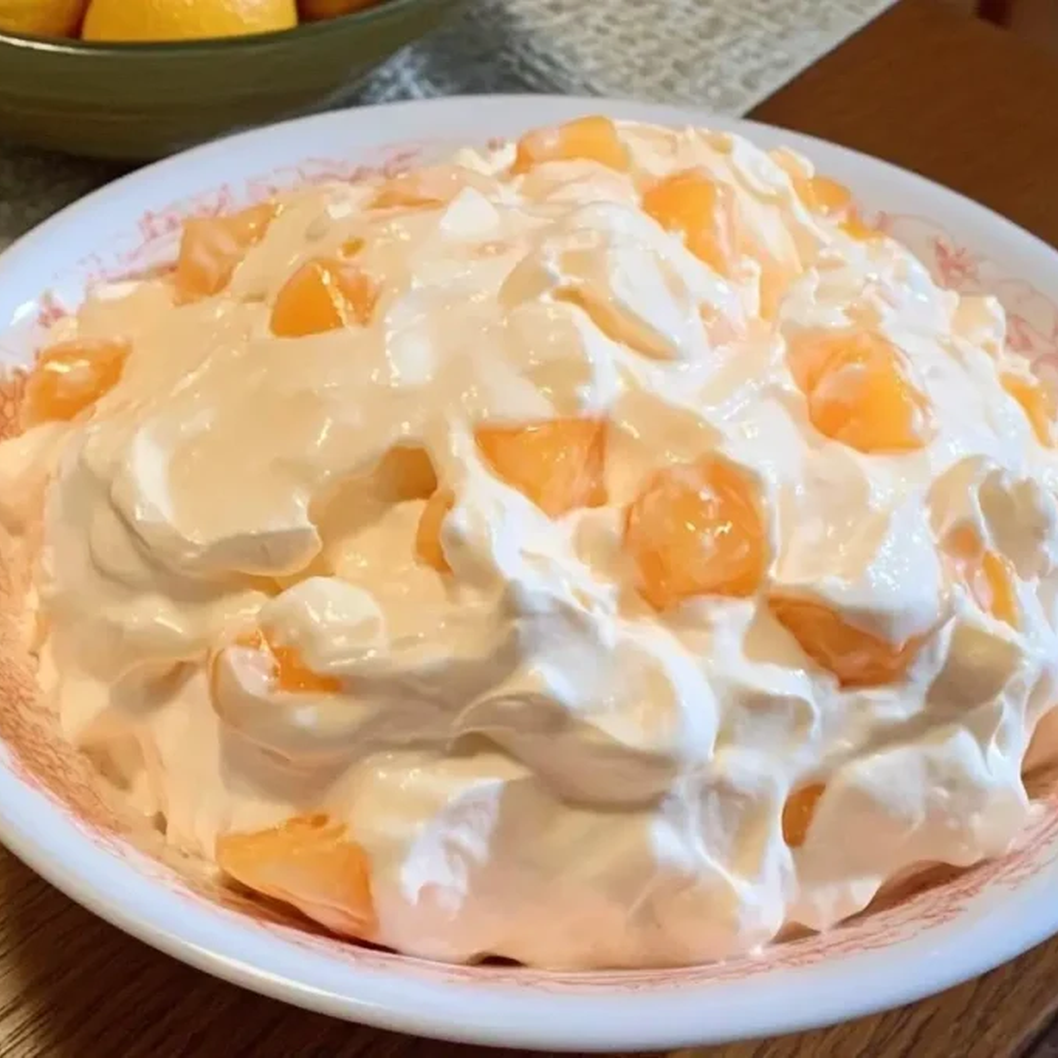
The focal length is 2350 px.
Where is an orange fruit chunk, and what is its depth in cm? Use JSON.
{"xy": [307, 869], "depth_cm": 39.8}
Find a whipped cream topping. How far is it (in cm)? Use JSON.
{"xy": [544, 617], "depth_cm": 40.0}
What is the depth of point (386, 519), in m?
0.424
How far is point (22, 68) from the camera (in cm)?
54.1
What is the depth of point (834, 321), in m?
0.458
